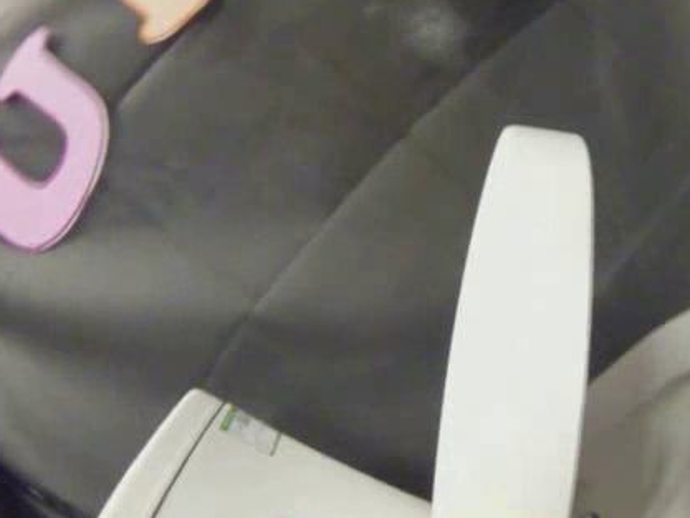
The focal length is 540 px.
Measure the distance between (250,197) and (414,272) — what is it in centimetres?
24.8

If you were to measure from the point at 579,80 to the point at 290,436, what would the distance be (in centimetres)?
69.1

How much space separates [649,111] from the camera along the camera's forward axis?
654mm

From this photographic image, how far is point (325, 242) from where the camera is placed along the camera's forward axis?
0.712 m

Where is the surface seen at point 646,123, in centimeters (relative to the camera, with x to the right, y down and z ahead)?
(39.5, -23.3, 65.4)

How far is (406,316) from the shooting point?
2.327 ft

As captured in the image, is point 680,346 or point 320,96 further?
point 320,96

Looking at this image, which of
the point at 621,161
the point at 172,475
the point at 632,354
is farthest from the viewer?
the point at 621,161

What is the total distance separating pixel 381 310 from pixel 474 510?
0.592m

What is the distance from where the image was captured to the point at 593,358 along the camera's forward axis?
0.672 metres

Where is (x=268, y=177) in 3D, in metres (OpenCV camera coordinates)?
(-0.107, -0.120, 0.712)

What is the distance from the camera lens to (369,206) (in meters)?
0.705

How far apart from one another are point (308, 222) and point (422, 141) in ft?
0.612

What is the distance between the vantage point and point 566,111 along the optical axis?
0.673m

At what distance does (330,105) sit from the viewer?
697 millimetres

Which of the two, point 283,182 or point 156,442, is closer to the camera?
point 156,442

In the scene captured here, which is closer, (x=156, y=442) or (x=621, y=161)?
(x=156, y=442)

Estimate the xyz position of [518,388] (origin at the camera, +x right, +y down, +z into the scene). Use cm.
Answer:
(4.3, 3.8, 12.9)

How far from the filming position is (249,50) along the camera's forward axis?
68.8 centimetres

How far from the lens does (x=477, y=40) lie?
68.1 centimetres

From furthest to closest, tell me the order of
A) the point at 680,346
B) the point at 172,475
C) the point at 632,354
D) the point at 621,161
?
the point at 621,161, the point at 172,475, the point at 632,354, the point at 680,346

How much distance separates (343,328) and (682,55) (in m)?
0.662

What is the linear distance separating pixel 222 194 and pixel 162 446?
1.241ft
